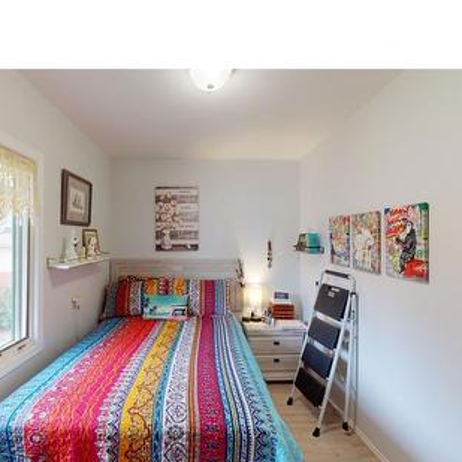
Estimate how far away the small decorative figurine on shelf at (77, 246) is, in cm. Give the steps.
Opposite edges: (74, 235), (78, 258)
True size ≈ 18.3 cm
Size in pixels = √((78 − 74)² + (258 − 235)²) = 23 px
Focal length ≈ 330 px
Depth = focal length × true size ÷ size in pixels = 330 × 18.3 ÷ 23 = 262.6 cm
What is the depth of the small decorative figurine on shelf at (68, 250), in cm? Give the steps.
Opposite edges: (68, 237), (68, 261)
True size ≈ 18.2 cm
Size in pixels = 261 − 237 = 24 px
Depth = focal length × true size ÷ size in pixels = 330 × 18.2 ÷ 24 = 250.2 cm
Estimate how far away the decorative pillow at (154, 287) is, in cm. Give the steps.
Opposite edges: (142, 286), (169, 286)
True size ≈ 28.0 cm
Size in pixels = 169 − 142 = 27 px
Depth = focal length × true size ÷ size in pixels = 330 × 28.0 ÷ 27 = 342.2 cm
